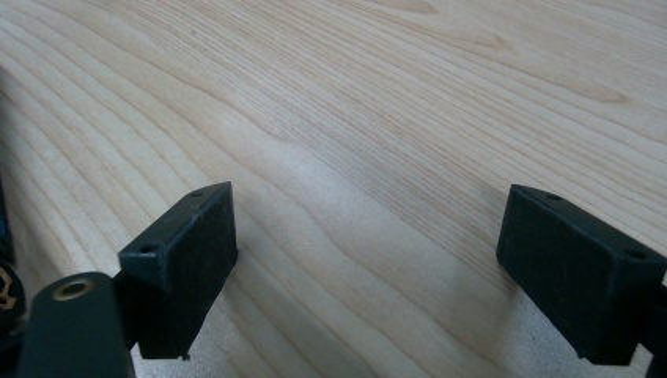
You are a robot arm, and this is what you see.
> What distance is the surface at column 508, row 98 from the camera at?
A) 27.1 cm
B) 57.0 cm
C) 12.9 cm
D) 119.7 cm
C
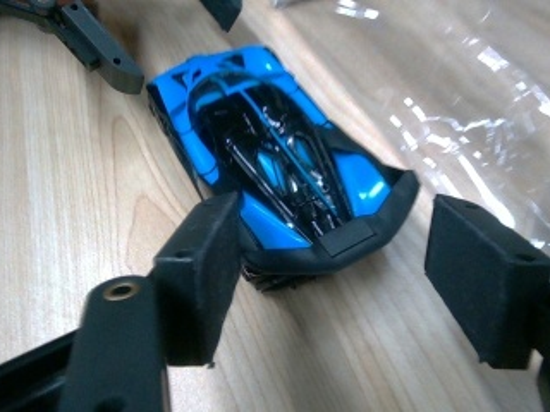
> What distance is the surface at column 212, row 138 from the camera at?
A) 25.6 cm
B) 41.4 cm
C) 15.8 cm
C
